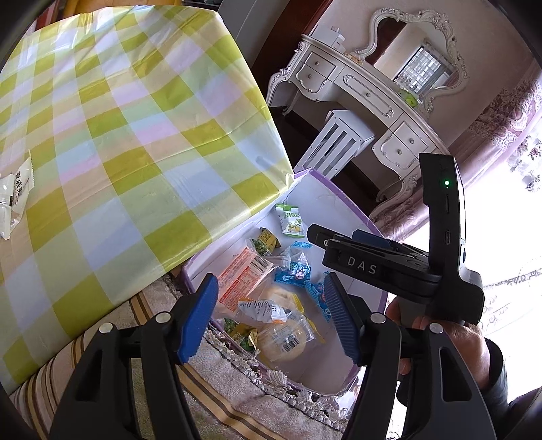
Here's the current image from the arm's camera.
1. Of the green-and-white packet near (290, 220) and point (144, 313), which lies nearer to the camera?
point (144, 313)
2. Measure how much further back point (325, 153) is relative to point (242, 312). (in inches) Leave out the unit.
35.0
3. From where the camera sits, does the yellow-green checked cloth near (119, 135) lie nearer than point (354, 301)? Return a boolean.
false
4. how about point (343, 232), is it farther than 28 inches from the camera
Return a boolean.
false
